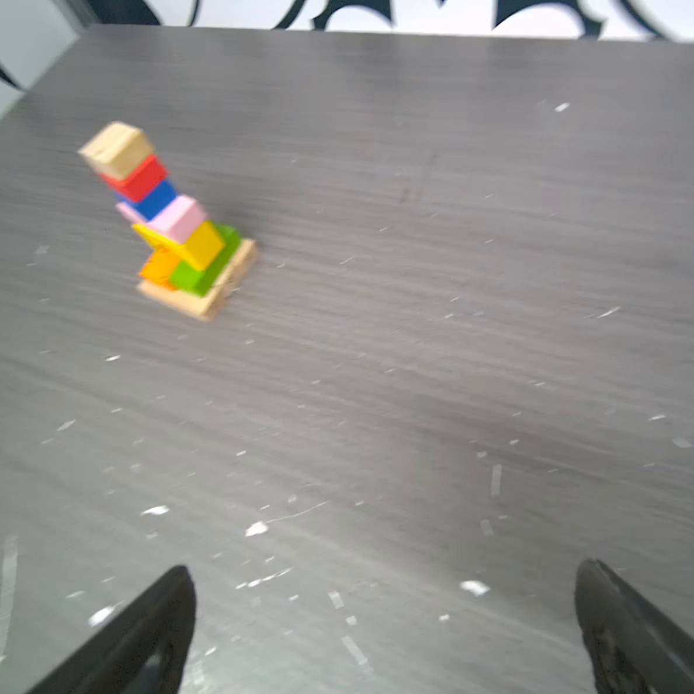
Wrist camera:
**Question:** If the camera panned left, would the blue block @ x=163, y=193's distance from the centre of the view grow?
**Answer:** no

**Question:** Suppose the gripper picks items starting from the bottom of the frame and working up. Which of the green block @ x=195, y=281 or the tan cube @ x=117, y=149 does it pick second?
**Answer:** the tan cube

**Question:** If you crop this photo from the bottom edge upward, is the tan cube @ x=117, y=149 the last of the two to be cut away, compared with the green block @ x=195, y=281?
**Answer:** yes

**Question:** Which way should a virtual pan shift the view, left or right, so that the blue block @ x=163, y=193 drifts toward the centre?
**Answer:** left

